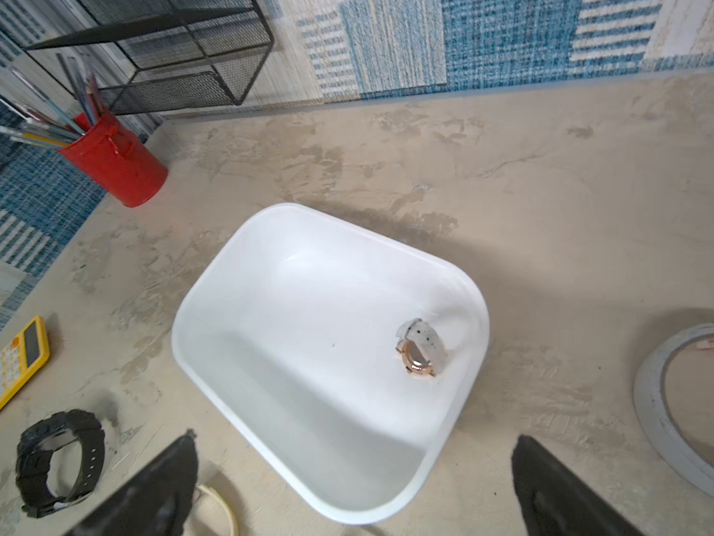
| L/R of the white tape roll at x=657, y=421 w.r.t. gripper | Right |
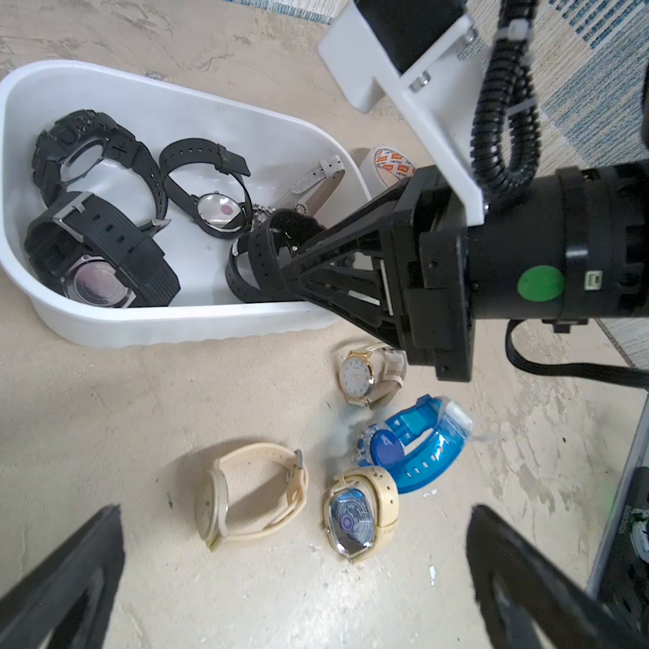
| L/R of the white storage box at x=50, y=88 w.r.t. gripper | Left |
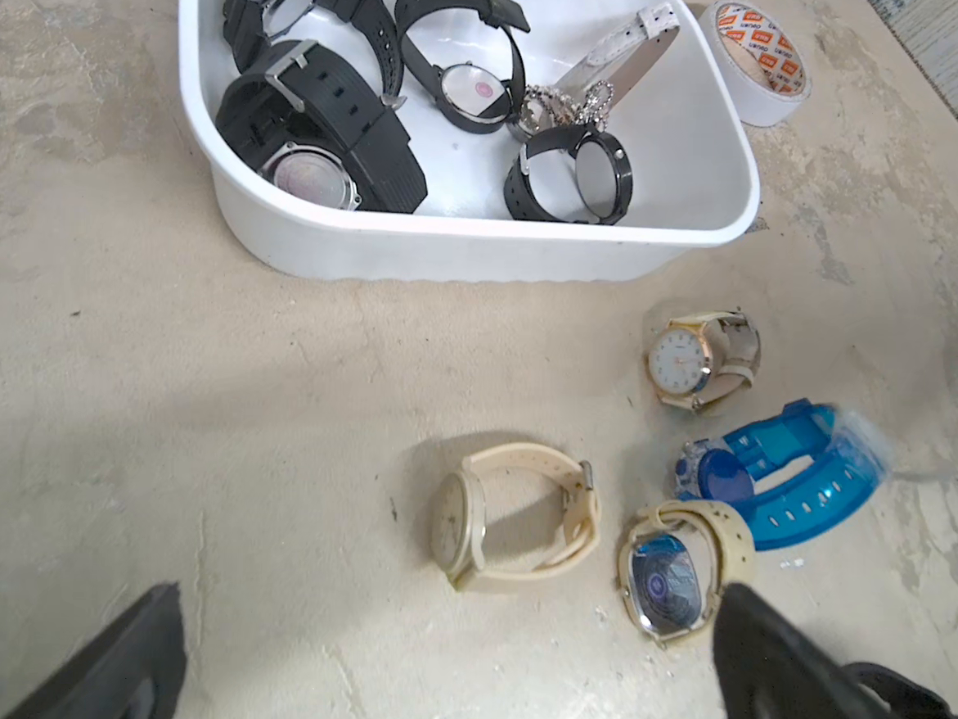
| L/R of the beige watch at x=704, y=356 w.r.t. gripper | Right |
